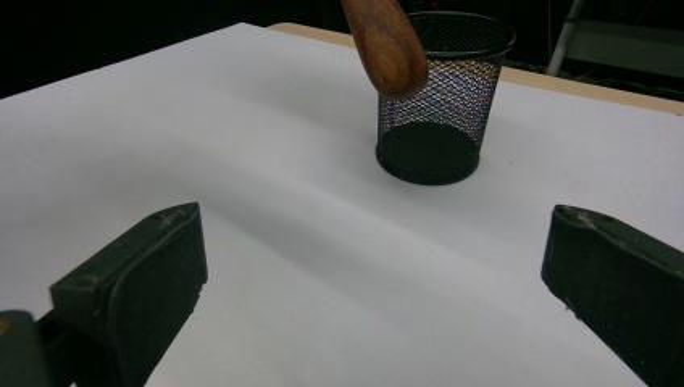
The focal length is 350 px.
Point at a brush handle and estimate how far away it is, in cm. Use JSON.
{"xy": [386, 39], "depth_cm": 15.6}
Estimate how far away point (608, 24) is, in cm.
133.2
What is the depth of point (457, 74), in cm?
20.7
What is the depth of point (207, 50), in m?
0.496
